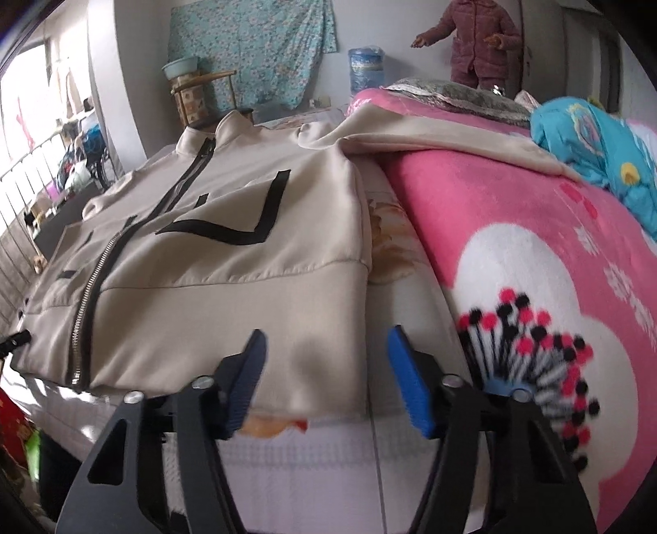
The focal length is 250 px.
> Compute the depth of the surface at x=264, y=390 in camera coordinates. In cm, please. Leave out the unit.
12.0
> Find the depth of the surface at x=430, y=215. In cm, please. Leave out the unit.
20.5
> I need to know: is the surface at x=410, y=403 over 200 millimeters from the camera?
no
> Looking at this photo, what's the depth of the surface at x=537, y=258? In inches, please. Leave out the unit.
5.1
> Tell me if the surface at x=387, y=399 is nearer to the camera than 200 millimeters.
yes
